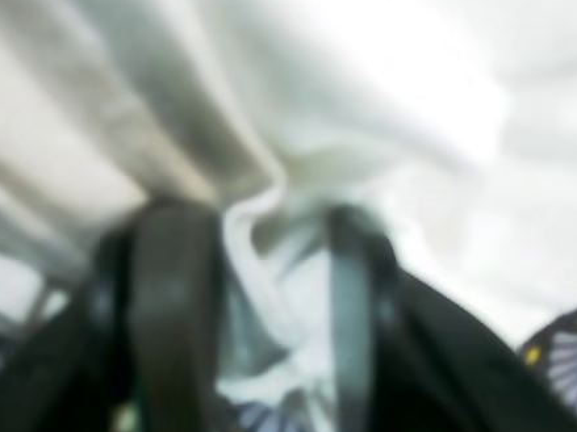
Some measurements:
**Where along the depth axis is the spot at pixel (65, 151), counting from the camera (inches)?**
3.7 inches

**Checking: how far is the spot at pixel (452, 326) from the spot at pixel (312, 290) (inches)?**
1.3 inches

**Does the camera see the spot at pixel (426, 315) from a shorter distance than the spot at pixel (312, 290)?**
yes

**From the camera, how far is the spot at pixel (280, 344) (inches)?**
4.5 inches

